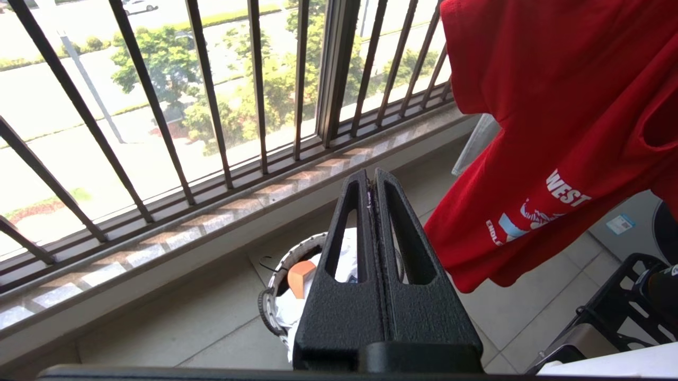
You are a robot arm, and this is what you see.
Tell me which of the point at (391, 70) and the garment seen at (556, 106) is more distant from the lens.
The point at (391, 70)
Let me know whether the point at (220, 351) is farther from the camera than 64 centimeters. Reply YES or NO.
YES
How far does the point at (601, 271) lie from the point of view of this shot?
149.3 centimeters
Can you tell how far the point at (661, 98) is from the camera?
26.6 centimeters
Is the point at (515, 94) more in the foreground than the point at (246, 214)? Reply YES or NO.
YES
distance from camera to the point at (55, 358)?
106.9 centimeters
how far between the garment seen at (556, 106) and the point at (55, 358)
146.3 centimeters
